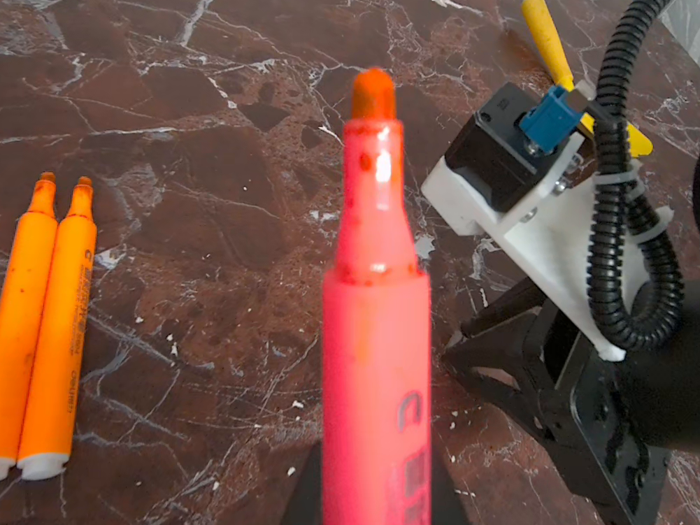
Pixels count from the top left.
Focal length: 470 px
Point 694,370 — depth?
0.148 m
How far apart, point to point, are point 455,177 and point 46,2?
0.283 m
Give the depth of the red-pink pen near 373,337 relative to the camera.
0.060 m
Which lies at a shorter distance from the camera: point 455,177 or point 563,54?
point 455,177
Estimate how far point 90,340 lies from the red-pink pen near 373,337 in the physical scene.
0.191 m
